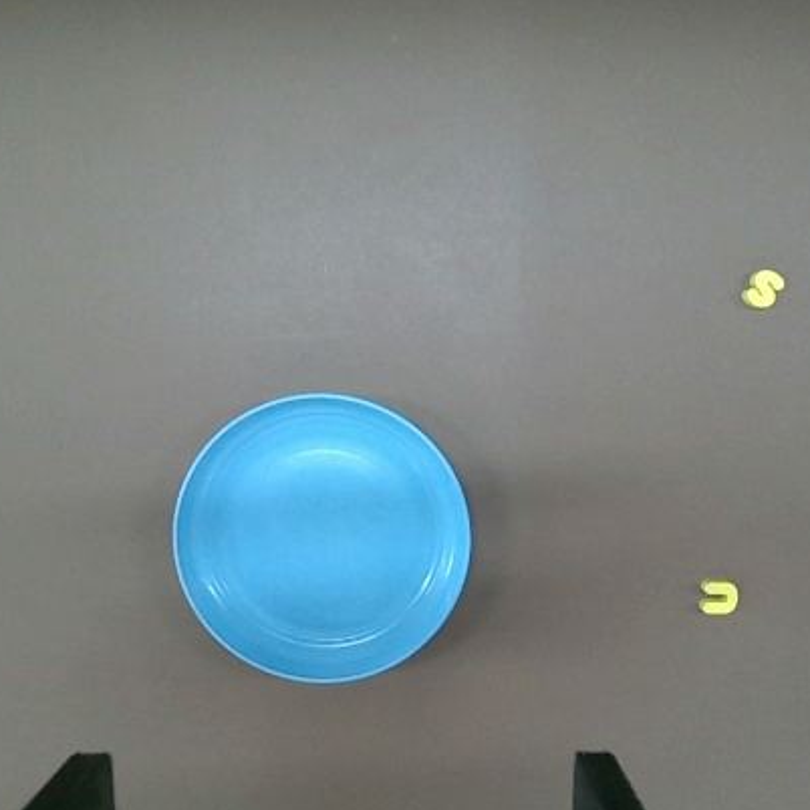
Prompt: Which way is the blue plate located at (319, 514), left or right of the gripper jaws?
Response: left

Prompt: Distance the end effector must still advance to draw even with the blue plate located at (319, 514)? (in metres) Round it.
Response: approx. 0.38 metres

